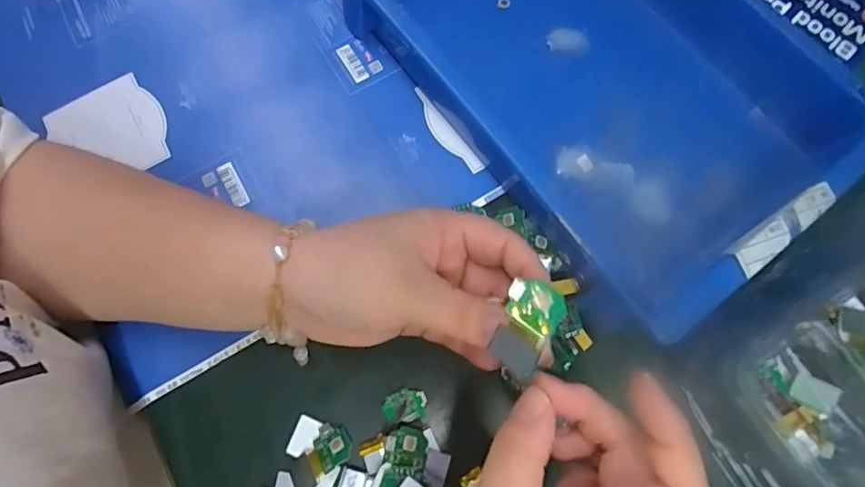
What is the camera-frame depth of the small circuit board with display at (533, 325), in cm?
21.8
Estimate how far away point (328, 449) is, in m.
0.292
